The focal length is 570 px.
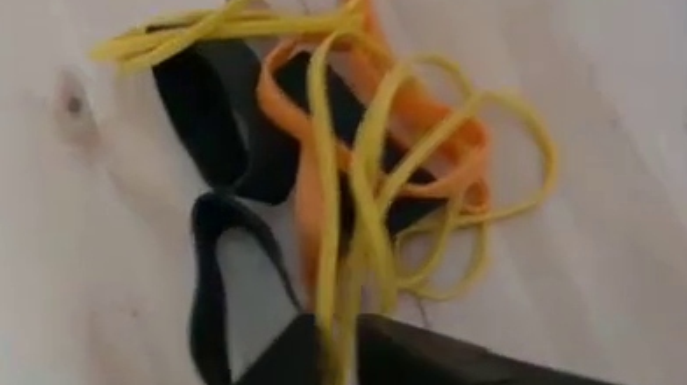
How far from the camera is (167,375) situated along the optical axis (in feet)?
0.43

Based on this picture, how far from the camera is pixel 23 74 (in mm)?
156

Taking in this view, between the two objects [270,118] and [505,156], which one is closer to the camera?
[270,118]

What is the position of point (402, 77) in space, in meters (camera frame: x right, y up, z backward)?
(0.013, 0.027, -0.140)

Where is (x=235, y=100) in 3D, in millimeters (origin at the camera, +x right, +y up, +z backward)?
(-25, 21, -132)

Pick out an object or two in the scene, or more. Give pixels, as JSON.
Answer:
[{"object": "rubber bands", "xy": [340, 184]}]

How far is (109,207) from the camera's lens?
5.69 inches

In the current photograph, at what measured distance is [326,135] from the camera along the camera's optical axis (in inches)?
4.95

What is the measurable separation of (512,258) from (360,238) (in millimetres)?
46

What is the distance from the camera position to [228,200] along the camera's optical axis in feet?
0.43

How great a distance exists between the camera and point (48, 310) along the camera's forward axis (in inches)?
5.31

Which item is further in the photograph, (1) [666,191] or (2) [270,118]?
(1) [666,191]

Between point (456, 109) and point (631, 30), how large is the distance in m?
0.06

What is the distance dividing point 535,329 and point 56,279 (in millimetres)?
120

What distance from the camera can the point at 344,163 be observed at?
0.13 metres

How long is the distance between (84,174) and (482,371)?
0.12 metres

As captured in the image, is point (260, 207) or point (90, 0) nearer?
point (260, 207)

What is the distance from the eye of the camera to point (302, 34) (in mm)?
146
